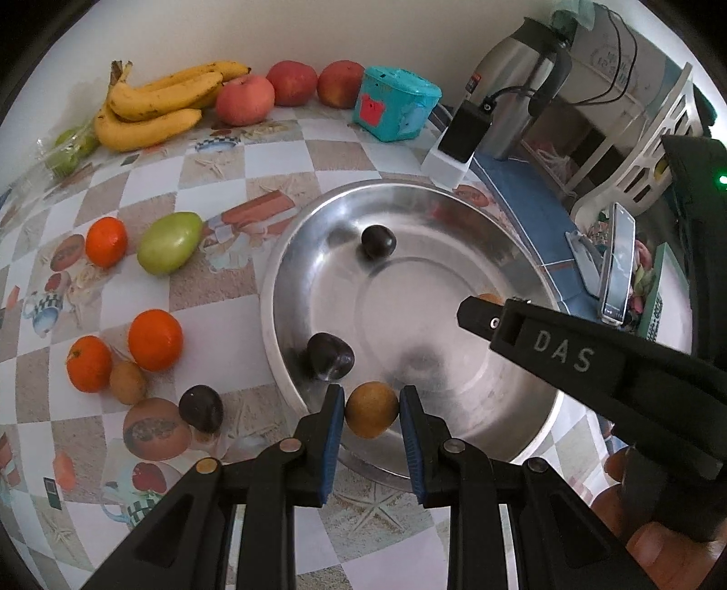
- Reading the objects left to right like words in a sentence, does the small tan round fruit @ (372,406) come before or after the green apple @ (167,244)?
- after
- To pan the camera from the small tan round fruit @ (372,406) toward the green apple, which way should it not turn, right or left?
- right
